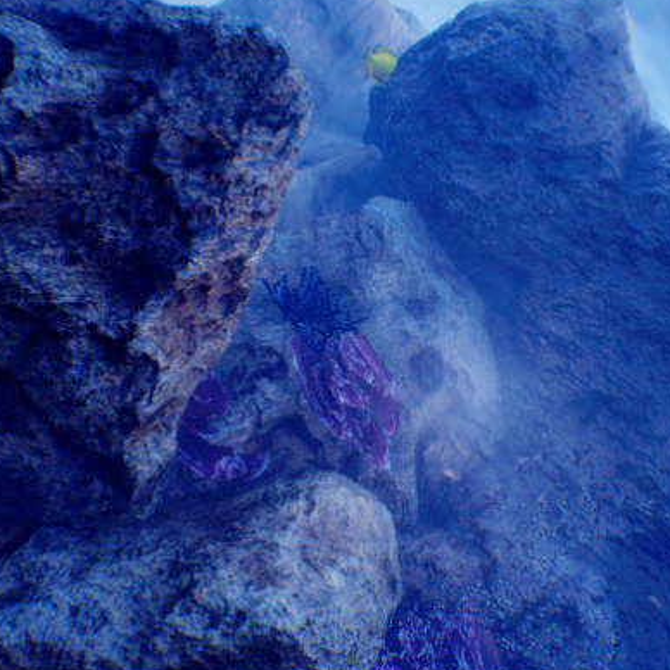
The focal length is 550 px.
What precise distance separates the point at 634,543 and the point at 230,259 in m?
5.21

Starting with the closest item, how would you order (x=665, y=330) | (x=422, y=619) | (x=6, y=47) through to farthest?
(x=6, y=47) → (x=422, y=619) → (x=665, y=330)

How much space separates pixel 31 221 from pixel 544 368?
569 cm

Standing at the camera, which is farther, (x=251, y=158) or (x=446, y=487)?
(x=446, y=487)

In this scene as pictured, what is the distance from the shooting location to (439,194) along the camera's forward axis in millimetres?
7114

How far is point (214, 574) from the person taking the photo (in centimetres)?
365

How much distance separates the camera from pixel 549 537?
5.97m

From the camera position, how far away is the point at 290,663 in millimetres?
3677

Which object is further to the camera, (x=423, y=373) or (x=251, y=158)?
(x=423, y=373)

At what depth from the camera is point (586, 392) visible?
21.1ft

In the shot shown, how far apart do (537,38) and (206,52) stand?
5104 millimetres

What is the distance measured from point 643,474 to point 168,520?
191 inches

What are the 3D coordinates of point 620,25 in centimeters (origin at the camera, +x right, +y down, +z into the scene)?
(362, -393, 639)

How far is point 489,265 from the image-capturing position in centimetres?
714

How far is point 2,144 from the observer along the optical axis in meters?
2.74

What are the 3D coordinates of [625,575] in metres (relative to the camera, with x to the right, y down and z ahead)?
(3.17, 2.61, 5.79)

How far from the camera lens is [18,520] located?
12.9 ft

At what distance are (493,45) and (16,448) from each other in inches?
261

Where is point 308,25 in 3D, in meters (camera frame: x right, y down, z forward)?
(-0.47, -5.93, 10.36)

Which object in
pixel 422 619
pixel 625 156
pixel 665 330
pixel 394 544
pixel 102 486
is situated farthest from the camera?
pixel 625 156

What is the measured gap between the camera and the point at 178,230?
10.8ft

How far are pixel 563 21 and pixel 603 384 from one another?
4.53 metres

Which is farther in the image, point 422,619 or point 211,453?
point 422,619
